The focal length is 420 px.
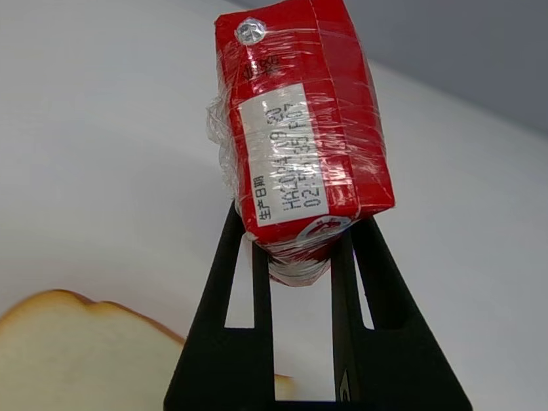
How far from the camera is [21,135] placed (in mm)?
245

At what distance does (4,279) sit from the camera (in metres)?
0.213

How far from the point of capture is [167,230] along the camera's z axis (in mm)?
231

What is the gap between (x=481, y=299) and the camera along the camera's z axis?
0.237m

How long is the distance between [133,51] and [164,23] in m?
0.030

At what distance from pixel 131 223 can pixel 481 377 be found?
0.666 feet

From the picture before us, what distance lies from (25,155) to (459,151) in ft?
0.860

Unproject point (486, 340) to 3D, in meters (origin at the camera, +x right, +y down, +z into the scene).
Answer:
(0.113, 0.072, 0.229)

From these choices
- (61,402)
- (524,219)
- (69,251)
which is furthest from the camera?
(524,219)

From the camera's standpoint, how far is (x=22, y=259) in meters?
0.218

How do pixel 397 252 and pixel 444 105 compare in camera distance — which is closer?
pixel 397 252

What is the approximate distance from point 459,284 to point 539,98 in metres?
0.121

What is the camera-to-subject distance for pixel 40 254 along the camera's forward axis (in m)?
0.219

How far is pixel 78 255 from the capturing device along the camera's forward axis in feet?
0.720

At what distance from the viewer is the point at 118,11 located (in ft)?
0.927

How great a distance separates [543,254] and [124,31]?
294 mm

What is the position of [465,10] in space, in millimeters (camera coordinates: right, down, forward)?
(104, -106, 237)

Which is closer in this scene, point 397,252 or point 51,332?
point 51,332

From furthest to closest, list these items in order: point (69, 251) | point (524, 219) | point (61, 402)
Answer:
point (524, 219), point (69, 251), point (61, 402)

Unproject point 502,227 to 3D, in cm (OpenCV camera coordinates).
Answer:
(13.3, 1.3, 25.3)

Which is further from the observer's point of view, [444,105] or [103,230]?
[444,105]

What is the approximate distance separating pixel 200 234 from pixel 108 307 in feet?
0.203

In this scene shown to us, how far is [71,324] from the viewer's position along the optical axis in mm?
191
